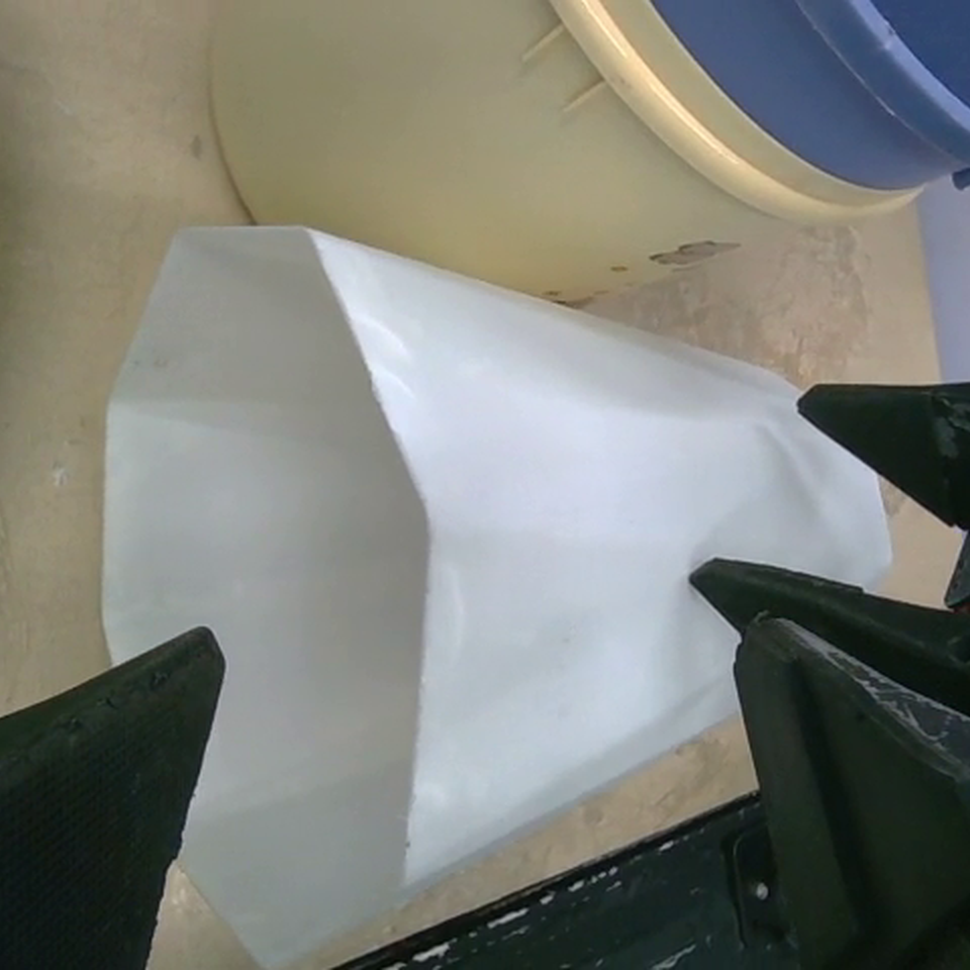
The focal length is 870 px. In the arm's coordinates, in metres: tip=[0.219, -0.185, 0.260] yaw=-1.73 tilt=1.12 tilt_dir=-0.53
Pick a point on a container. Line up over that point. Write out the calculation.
Container: pixel (510, 140)
Where the gripper would land: (138, 636)
Gap right in the image ≈ 0.055 m
Gap up in the image ≈ 0.149 m
Image right, in the arm's axes = (cos(yaw), sin(yaw)) = (cos(-1.73), sin(-1.73)) = (-0.159, -0.987)
Image up, in the arm's axes = (-sin(yaw), cos(yaw)) = (0.987, -0.159)
Move = gap right * image right + gap up * image up = 0.055 * (-0.159, -0.987) + 0.149 * (0.987, -0.159) = (0.138, -0.078) m
Goal = tip + move = (0.219, -0.185) + (0.138, -0.078) = (0.357, -0.263) m
Distance to move = sqrt(0.138^2 + (-0.078)^2) = 0.159 m
Lined up before moving (within 0.02 m)? 0.159 >= 0.02, so no
